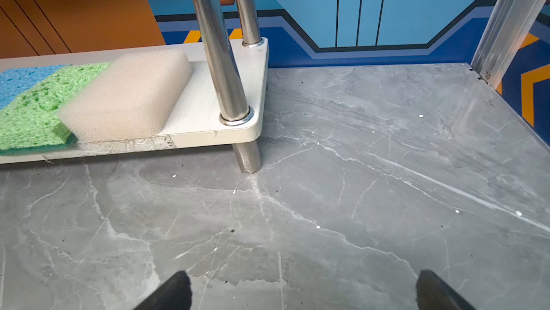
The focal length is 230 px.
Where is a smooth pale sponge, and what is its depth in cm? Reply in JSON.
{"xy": [123, 106], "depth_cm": 18.1}
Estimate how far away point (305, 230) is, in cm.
20.1
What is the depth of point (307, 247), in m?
0.191
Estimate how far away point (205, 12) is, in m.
0.148
